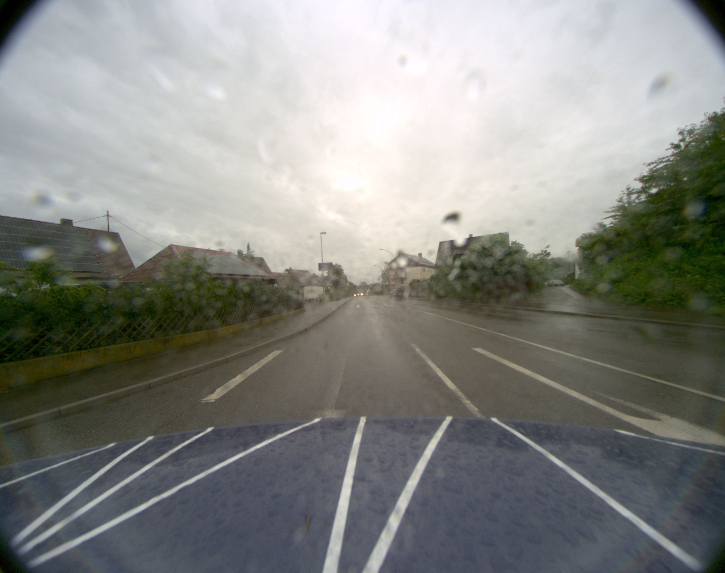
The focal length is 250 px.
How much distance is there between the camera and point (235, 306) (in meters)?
9.71

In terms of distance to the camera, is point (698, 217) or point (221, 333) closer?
point (221, 333)

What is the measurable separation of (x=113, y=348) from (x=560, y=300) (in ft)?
73.8

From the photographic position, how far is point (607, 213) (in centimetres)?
1822

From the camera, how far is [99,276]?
70.2 feet

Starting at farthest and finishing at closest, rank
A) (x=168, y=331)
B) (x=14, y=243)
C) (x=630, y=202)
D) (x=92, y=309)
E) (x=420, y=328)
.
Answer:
(x=14, y=243) > (x=630, y=202) > (x=420, y=328) > (x=168, y=331) > (x=92, y=309)

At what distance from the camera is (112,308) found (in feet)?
19.2

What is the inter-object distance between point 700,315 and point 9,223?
41.5 meters

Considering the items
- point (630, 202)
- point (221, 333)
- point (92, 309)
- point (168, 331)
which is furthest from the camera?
point (630, 202)

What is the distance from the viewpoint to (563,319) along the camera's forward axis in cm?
1127

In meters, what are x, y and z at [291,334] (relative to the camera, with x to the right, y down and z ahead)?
(-2.60, 1.63, 9.17)

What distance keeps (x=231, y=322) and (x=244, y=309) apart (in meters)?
1.51

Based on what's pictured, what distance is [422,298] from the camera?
33366 mm

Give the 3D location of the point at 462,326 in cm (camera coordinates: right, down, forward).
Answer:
(400, 149, 1038)

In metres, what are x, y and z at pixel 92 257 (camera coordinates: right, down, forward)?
(-23.64, -2.74, 22.20)

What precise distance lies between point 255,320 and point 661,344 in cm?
1256

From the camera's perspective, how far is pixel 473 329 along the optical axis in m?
9.46

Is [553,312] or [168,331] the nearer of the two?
[168,331]

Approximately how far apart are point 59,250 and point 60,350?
24.9 m

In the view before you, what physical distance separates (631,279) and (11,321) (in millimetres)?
23044

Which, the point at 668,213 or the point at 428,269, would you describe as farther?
the point at 428,269

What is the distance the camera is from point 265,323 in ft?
36.3

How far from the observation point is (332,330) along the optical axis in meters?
10.5
